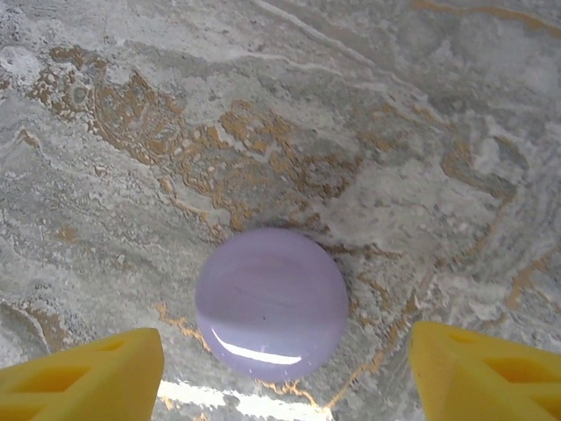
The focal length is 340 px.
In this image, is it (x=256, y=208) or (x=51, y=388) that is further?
(x=256, y=208)

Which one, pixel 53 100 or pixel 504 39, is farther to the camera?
pixel 53 100

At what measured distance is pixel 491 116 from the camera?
0.107m

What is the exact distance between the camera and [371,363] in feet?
0.397

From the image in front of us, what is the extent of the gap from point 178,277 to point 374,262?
71 mm

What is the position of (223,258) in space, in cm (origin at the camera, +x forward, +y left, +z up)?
(11.6, 1.9, -1.6)

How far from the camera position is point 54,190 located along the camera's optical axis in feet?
0.428

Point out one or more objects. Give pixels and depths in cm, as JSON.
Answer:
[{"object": "round lavender charging case", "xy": [273, 303], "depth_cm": 10.7}]

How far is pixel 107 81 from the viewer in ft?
0.403

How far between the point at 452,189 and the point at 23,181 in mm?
158

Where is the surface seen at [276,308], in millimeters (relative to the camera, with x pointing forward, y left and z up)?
(107, 2, -30)

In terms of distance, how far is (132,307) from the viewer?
0.431 ft

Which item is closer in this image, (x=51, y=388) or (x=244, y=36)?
(x=51, y=388)

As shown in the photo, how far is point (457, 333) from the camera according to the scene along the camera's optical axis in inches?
3.18

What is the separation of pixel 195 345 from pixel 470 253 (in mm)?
103

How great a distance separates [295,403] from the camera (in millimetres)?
127

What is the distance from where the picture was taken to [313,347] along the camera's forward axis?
0.107 meters

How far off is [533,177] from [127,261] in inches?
5.63
